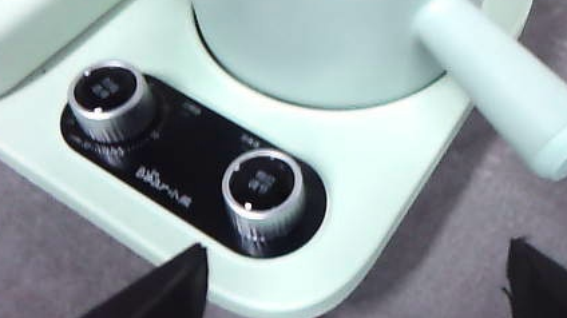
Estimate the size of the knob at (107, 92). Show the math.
True size ≈ 3.8 cm
Edges: (93, 64), (130, 138)
Size in the image = sqrt((130 - 93)^2 + (138 - 64)^2) = 83 px
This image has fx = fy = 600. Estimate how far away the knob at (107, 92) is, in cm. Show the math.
Depth = focal length * true size / size in the image = 600 * 3.8 / 83 = 27.5 cm
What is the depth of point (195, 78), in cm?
29.9
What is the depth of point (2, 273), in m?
0.296
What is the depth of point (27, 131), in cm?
27.5
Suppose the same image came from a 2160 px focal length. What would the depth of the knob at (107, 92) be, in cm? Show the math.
Depth = focal length * true size / size in the image = 2160 * 3.8 / 83 = 98.9 cm
